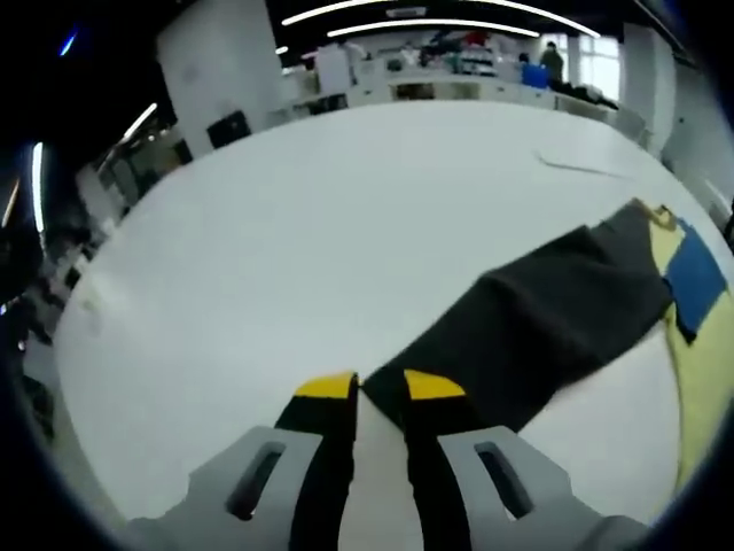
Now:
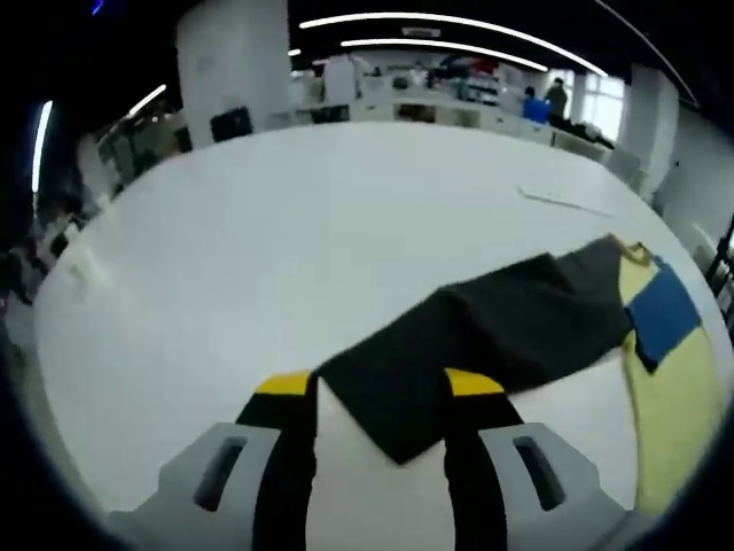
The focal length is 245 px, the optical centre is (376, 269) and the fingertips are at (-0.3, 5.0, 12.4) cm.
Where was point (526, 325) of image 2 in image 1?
[575, 306]
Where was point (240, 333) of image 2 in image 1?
[265, 346]
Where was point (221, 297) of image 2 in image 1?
[240, 311]
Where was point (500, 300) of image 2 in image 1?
[544, 281]
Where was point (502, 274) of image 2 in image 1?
[543, 253]
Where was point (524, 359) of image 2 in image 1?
[576, 343]
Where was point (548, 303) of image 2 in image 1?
[592, 280]
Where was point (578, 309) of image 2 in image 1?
[621, 283]
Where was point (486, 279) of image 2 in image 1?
[527, 260]
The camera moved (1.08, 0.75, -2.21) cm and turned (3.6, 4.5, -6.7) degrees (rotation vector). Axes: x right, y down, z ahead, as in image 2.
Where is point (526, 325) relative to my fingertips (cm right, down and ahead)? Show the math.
In image 1: (575, 306)
Lens distortion: too large to triangulate
Depth by eye ~ 16.8 cm
Right of the camera ~ 12.3 cm
Down from the camera ~ 4.5 cm
Offset = (right, down, depth) - fingertips = (12.3, 4.5, 16.8) - (-0.3, 5.0, 12.4) = (12.6, -0.5, 4.4) cm
Between the fingers? no
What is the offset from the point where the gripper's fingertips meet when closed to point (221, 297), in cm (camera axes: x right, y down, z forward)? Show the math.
In image 1: (240, 311)
Lens distortion: too large to triangulate
Depth by eye ~ 20.5 cm
Right of the camera ~ -15.2 cm
Down from the camera ~ 2.8 cm
Offset = (right, down, depth) - fingertips = (-15.2, 2.8, 20.5) - (-0.3, 5.0, 12.4) = (-14.9, -2.2, 8.1) cm
Between the fingers? no
